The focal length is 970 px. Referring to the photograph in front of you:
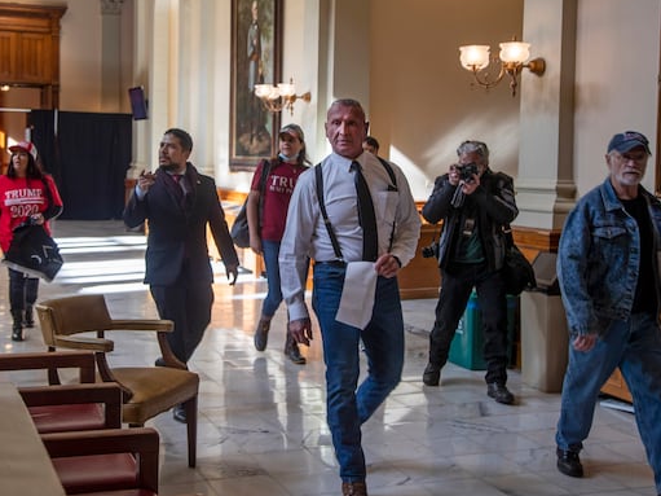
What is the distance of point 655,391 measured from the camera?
156 inches

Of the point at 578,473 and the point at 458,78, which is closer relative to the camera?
the point at 578,473

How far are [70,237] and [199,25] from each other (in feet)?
15.1

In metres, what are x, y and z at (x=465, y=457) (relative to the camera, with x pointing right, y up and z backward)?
(0.65, -1.01, -4.64)

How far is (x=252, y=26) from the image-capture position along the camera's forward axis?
12.4 m

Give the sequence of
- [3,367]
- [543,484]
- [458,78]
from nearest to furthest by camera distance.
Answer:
1. [3,367]
2. [543,484]
3. [458,78]

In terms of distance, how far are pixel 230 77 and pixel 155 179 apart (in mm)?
8560

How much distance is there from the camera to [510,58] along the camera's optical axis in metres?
6.65

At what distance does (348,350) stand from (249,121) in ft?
29.6

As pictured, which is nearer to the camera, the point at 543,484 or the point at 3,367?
the point at 3,367

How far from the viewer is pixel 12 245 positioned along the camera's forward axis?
716 cm

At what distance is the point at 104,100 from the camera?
2249 cm

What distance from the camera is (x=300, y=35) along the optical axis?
35.9 feet

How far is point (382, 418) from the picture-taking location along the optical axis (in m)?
5.31

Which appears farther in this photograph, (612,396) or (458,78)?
(458,78)

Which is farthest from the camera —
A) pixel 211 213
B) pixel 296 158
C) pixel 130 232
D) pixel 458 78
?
pixel 130 232

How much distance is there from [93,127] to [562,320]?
55.6ft

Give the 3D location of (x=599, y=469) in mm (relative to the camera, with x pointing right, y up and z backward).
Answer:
(1257, -1033, -4514)

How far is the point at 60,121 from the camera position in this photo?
2081cm

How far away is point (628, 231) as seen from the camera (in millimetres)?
3978

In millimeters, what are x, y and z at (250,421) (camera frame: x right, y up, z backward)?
(-434, -937, -5217)

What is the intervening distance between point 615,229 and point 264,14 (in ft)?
28.3

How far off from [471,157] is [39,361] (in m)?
3.01
